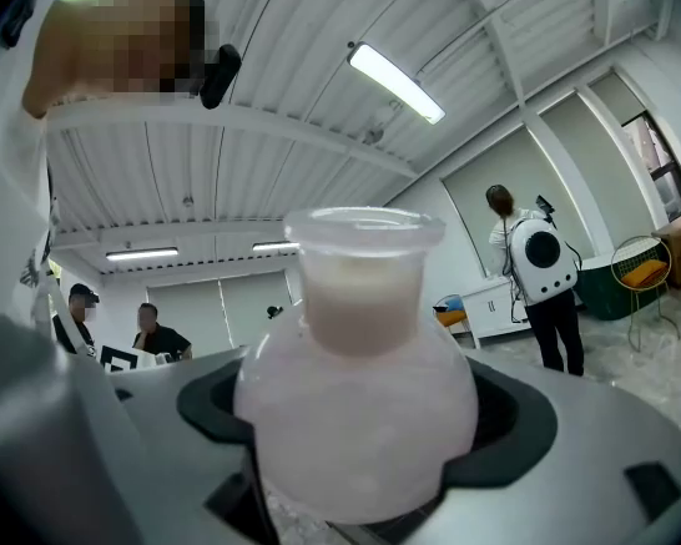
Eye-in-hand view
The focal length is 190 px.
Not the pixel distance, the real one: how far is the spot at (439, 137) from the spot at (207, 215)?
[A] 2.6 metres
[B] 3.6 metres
[B]
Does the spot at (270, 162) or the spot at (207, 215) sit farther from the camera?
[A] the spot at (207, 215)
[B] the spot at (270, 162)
[A]
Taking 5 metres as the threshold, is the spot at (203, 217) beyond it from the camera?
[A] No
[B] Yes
[A]
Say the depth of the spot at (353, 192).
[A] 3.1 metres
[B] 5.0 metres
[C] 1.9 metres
[A]
